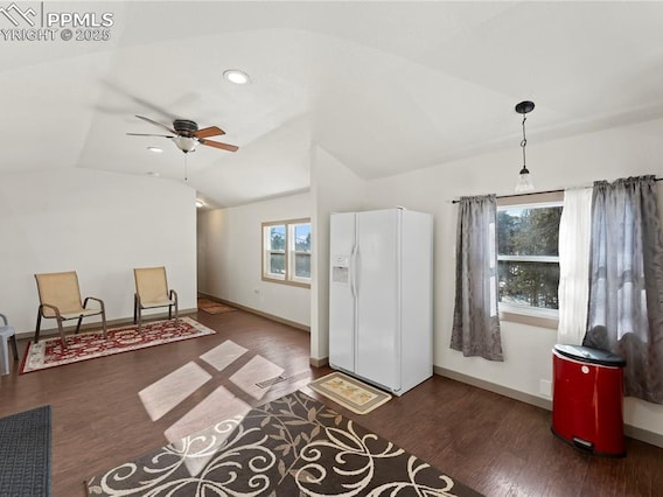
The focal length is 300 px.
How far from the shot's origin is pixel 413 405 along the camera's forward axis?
8.80 feet

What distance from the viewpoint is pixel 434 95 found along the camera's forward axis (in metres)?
2.26

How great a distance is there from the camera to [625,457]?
197cm

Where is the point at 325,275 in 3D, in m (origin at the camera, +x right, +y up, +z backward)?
(-0.07, -0.33, -3.64)

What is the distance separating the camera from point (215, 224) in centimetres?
767

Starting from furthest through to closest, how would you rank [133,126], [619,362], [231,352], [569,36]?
[231,352], [133,126], [619,362], [569,36]

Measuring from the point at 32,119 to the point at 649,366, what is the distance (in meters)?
5.39

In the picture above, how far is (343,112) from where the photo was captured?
2769 millimetres

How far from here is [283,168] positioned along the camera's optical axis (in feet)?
14.2

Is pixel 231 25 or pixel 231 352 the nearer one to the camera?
pixel 231 25

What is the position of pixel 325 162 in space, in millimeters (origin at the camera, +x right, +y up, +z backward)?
(-68, 1012, -3522)

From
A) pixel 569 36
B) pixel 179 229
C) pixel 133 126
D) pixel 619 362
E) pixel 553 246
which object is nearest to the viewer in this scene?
pixel 569 36

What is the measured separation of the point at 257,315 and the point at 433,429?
14.6 ft

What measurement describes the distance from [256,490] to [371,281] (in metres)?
1.86

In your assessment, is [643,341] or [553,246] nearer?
[643,341]

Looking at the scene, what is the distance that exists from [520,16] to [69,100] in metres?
3.36

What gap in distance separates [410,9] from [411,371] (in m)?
2.90

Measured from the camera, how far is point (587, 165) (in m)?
2.32

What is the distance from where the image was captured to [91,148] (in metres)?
4.11

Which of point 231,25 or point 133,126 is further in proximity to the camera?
point 133,126

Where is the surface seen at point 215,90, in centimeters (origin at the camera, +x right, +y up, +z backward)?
(-98, 134, -256)

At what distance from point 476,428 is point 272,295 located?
13.7 feet

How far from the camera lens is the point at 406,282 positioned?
2905mm
